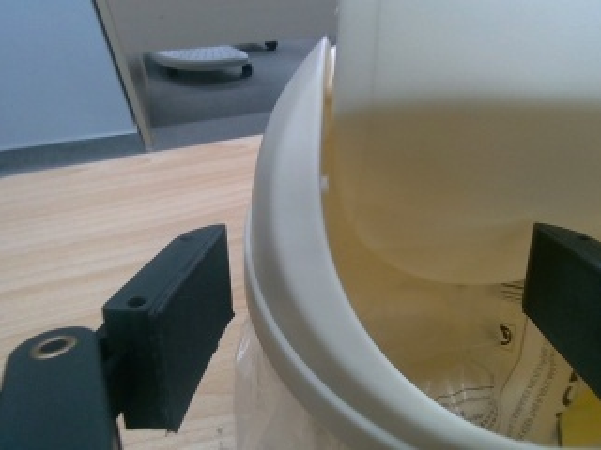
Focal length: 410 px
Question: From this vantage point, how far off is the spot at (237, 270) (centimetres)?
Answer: 27.7 cm

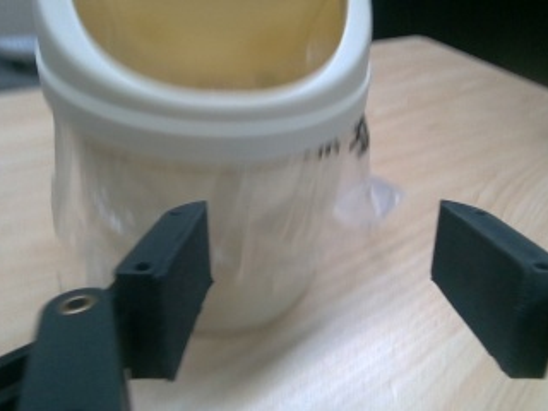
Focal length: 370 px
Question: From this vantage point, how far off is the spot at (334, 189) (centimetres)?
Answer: 16.4 cm

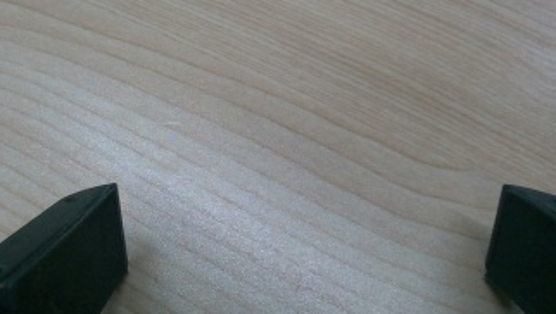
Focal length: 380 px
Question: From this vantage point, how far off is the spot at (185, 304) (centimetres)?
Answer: 9.1 cm

